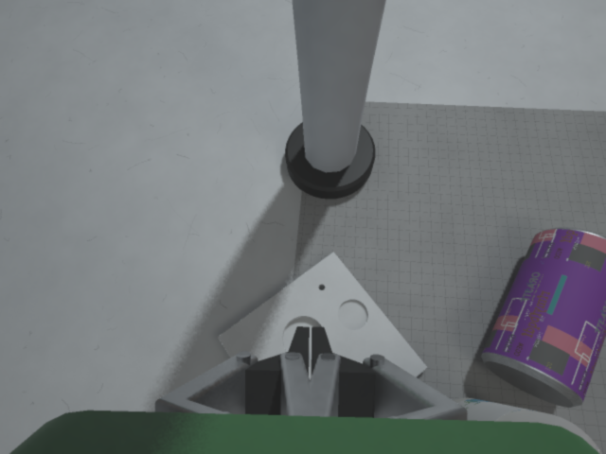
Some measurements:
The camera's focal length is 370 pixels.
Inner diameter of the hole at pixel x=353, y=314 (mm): 26mm
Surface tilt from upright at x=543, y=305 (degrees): 54 deg
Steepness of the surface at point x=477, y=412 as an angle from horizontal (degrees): 90 deg
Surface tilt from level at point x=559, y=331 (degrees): 13 deg
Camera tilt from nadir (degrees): 21 deg
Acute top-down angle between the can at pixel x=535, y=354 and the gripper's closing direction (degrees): 59 deg
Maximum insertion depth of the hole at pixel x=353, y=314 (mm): 3mm
